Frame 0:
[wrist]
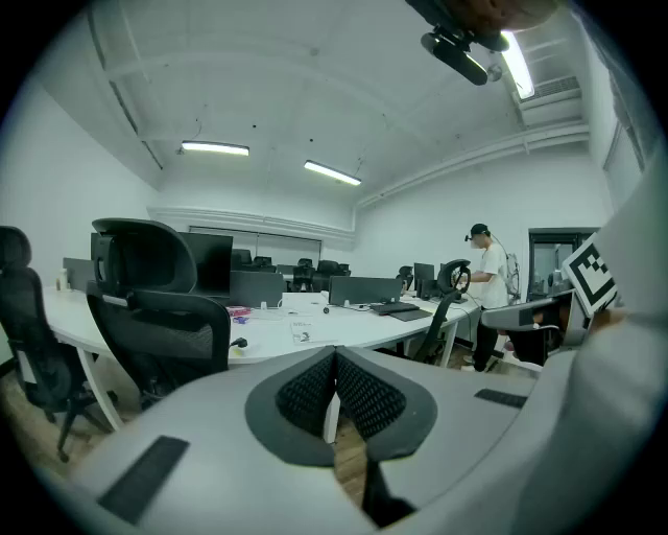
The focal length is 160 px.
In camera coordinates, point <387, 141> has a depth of 7.8 feet.
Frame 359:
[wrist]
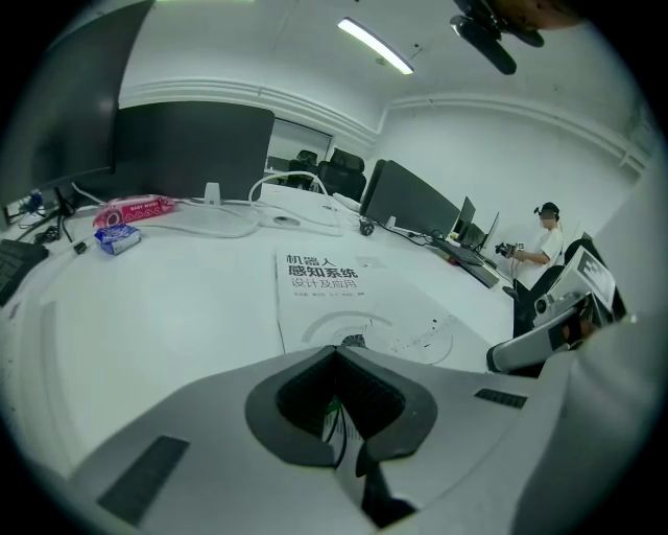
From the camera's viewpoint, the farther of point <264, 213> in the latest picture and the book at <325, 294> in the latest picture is point <264, 213> in the latest picture.
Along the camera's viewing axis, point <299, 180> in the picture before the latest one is 12.2 feet out.
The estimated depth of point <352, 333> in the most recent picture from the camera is 0.5 feet.
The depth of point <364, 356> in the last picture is 0.3 feet.
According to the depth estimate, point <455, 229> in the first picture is 7.1 feet from the camera.
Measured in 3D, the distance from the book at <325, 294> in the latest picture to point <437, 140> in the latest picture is 10.8 feet.
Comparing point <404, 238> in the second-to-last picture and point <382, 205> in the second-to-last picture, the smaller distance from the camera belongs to point <404, 238> in the second-to-last picture.
